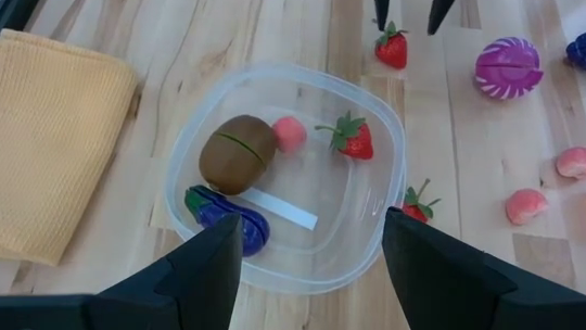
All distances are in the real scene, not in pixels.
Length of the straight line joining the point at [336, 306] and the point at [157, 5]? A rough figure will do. Straight line: 36 centimetres.
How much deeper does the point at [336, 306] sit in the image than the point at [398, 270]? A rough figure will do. Roughly 17 centimetres.
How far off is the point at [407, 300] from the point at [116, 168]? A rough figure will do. Straight line: 28 centimetres.
